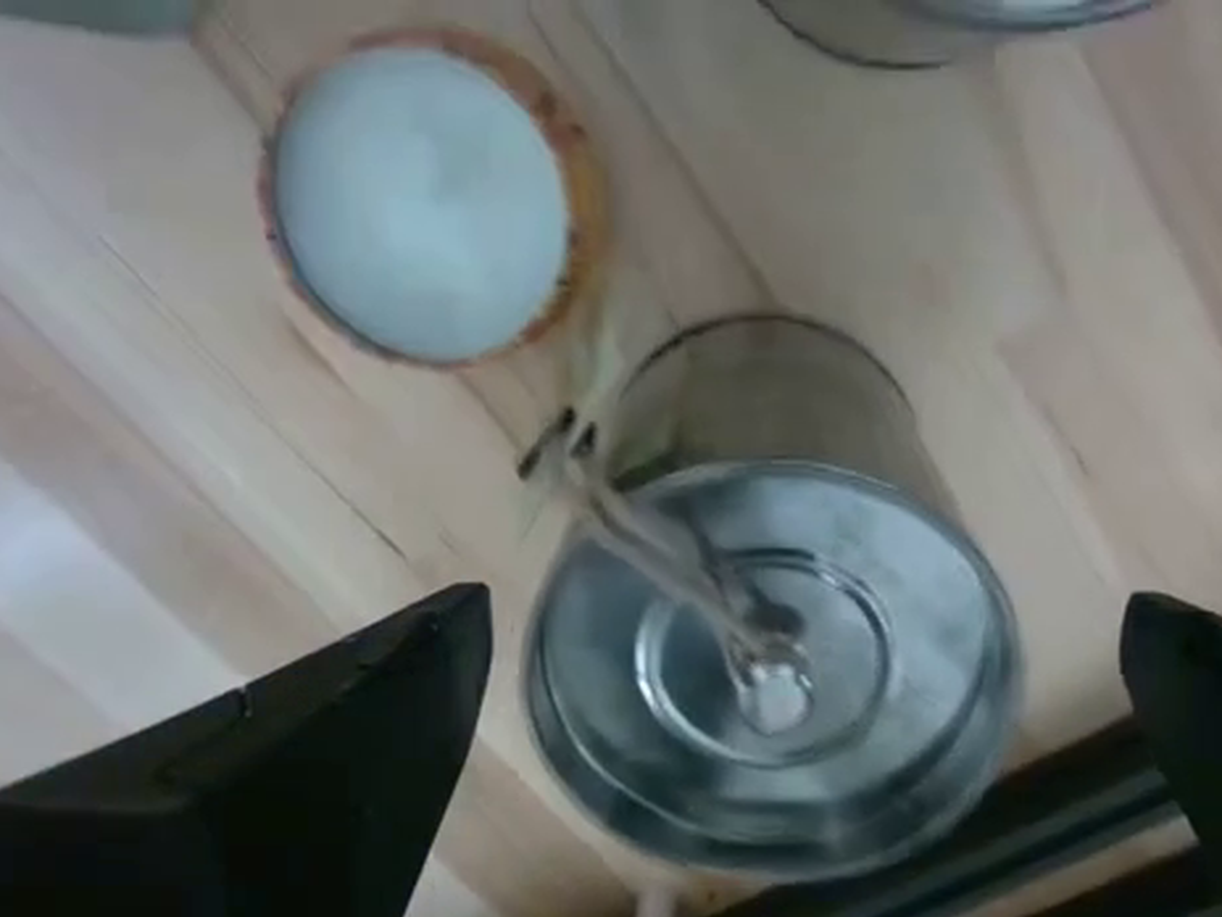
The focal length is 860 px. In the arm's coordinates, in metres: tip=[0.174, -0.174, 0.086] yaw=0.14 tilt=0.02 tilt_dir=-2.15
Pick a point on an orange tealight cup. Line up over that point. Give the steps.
Orange tealight cup: pixel (420, 196)
Going straight down, the gripper lands at: (803, 563)
Gap right in the picture ≈ -0.070 m
Gap up in the picture ≈ 0.047 m
Picture right, in the arm's axes = (cos(yaw), sin(yaw)) = (cos(0.14), sin(0.14)) = (0.990, 0.140)
Picture up, in the arm's axes = (-sin(yaw), cos(yaw)) = (-0.140, 0.990)
Move = gap right × picture right + gap up × picture up = -0.070 × (0.990, 0.140) + 0.047 × (-0.140, 0.990) = (-0.076, 0.037) m
Target = tip + move = (0.174, -0.174) + (-0.076, 0.037) = (0.098, -0.137) m
Length of the move = √((-0.076)² + 0.037²) = 0.085 m
Lined up to begin with (within 0.02 m)? 0.085 ≥ 0.02, so no
